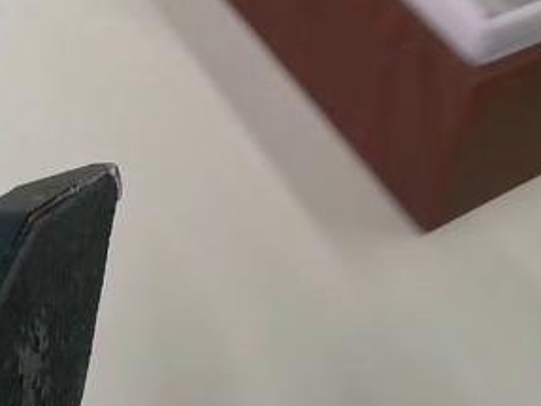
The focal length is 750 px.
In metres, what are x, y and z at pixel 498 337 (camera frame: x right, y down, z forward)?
(0.048, 0.028, 0.157)

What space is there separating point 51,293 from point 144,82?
0.127 m

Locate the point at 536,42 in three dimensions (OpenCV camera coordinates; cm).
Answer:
(5.1, -3.1, 13.9)

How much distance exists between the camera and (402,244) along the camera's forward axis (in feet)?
0.560

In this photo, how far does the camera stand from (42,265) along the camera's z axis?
0.250 feet

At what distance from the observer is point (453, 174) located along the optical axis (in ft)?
0.509

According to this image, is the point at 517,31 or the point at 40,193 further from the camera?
the point at 517,31

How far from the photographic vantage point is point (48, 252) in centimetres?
7.8

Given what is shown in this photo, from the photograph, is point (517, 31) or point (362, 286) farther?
point (362, 286)

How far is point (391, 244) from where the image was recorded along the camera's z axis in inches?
6.72

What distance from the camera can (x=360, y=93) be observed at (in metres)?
0.172

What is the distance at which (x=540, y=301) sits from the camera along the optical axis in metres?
0.163

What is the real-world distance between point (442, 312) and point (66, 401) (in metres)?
0.095

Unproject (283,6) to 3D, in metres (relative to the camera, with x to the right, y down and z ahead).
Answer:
(0.003, -0.051, 0.189)

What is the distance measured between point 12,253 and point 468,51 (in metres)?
0.094

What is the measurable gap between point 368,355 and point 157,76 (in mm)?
95

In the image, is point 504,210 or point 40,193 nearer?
point 40,193

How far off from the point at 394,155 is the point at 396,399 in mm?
53

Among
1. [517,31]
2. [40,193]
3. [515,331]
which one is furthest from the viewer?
[515,331]

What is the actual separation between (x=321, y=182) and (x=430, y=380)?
0.054 m

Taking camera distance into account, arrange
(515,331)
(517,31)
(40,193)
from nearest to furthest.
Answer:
(40,193) → (517,31) → (515,331)

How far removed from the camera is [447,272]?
166 millimetres

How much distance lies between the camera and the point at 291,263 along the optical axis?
16.6cm
